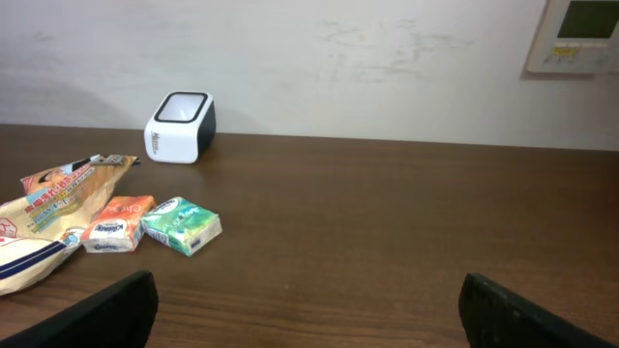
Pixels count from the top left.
If someone blew on the green-and-white Kleenex tissue pack from the side facing the middle of the photo, which way would it drift in the image, right or left?
[A] right
[B] left
Answer: [B]
Would a sideways shift to the camera's left take the gripper away from or toward the green-and-white Kleenex tissue pack?
[A] away from
[B] toward
Answer: [B]
